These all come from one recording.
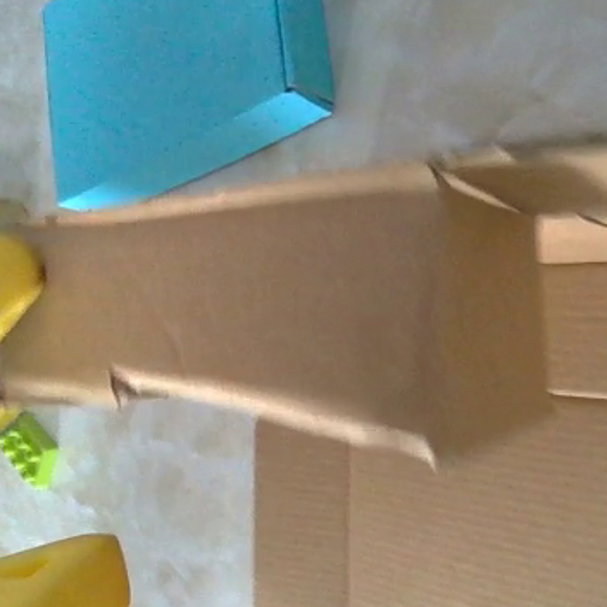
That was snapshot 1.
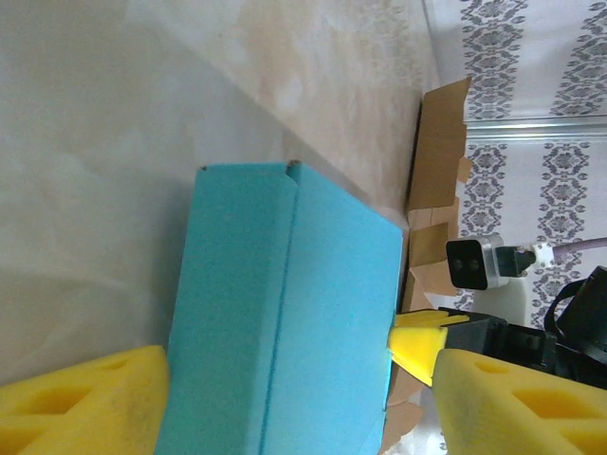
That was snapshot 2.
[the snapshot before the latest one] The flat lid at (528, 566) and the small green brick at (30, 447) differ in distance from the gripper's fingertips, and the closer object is the flat lid.
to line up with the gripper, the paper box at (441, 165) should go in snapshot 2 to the left.
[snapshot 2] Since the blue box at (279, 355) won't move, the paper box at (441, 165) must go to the left in the image to meet it.
